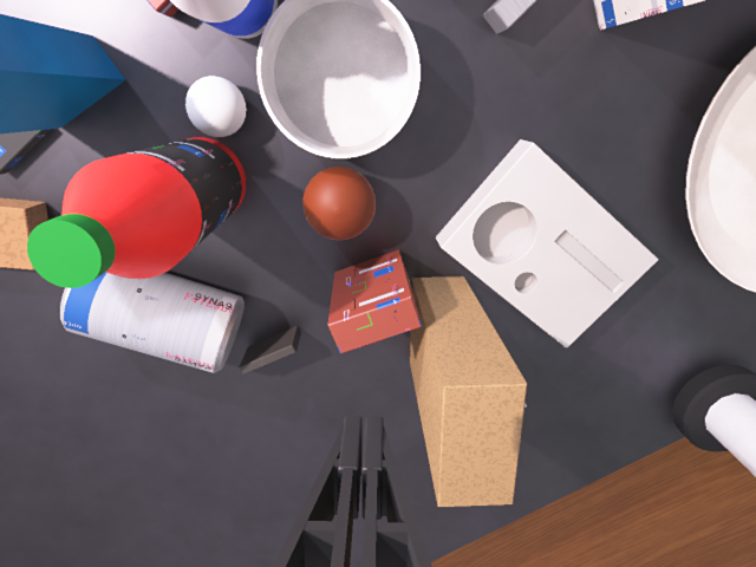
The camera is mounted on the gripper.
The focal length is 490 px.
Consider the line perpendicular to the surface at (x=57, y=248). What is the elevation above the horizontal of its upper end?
~90°.
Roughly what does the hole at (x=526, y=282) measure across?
~19 millimetres.
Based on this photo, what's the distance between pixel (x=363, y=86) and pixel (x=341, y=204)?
~95 millimetres.
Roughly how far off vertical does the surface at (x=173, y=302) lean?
~41°.
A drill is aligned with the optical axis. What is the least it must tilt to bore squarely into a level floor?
~21°.
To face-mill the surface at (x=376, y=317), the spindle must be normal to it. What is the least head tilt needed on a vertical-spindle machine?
~1°.
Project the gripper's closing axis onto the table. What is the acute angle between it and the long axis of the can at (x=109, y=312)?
~20°.
